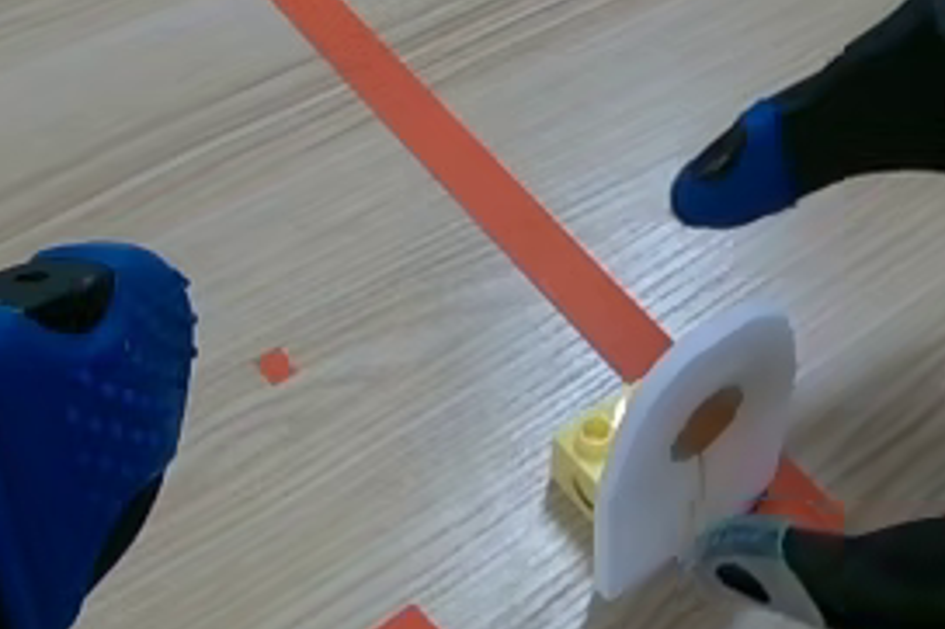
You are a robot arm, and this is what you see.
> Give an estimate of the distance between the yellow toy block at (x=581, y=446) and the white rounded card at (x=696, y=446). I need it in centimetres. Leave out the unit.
4
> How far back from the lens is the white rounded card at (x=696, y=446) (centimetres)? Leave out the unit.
30
